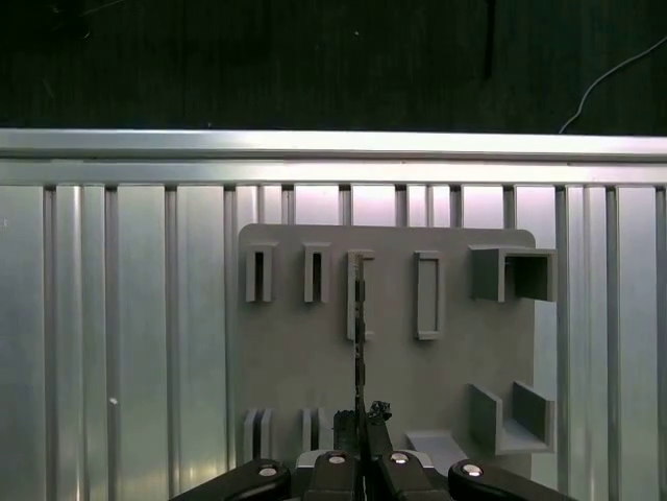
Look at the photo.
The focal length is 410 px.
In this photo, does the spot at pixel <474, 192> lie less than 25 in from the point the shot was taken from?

Yes.

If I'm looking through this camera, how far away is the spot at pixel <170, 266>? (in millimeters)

278 mm.

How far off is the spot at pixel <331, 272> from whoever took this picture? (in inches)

10.9 in.

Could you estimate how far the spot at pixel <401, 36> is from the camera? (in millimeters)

1155 mm.

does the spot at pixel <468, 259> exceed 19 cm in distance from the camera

Yes.

